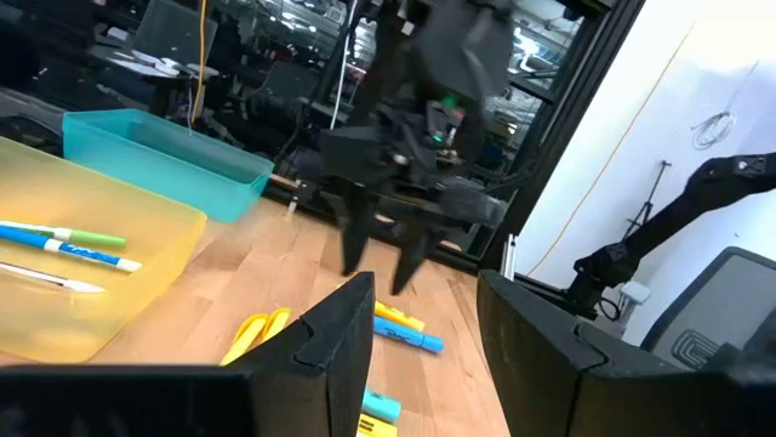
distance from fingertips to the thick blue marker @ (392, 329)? 37.0cm
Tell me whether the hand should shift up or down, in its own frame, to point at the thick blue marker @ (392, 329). down
